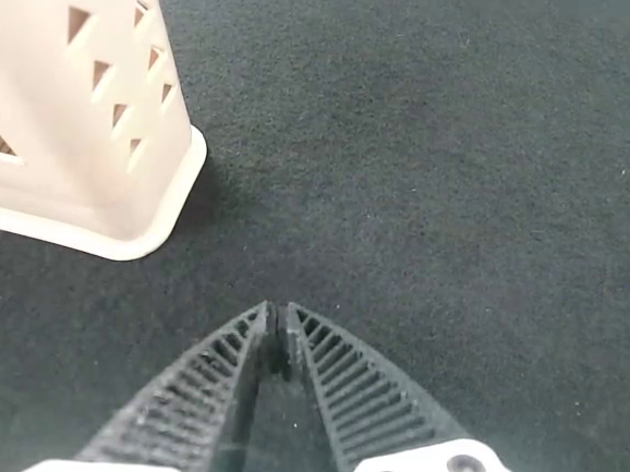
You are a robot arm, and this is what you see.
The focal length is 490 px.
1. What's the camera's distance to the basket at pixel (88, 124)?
0.172 metres
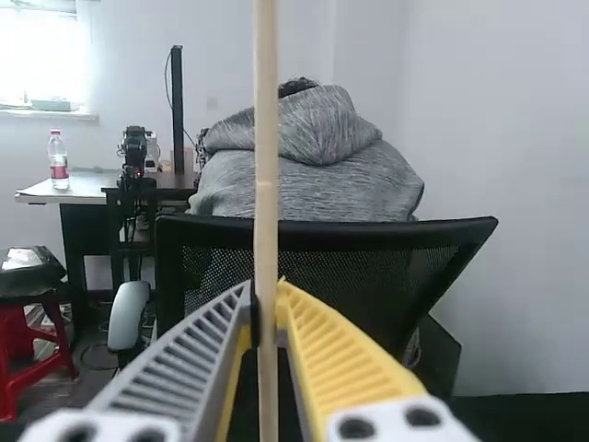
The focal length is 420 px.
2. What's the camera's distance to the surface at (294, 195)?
0.691 metres
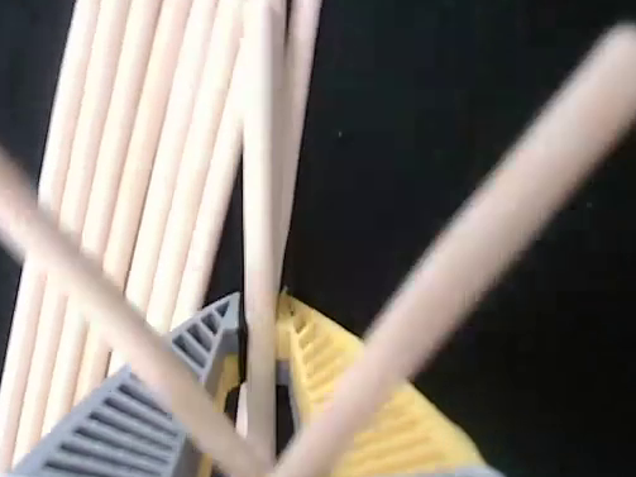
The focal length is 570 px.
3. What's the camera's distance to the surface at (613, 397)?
0.129 metres
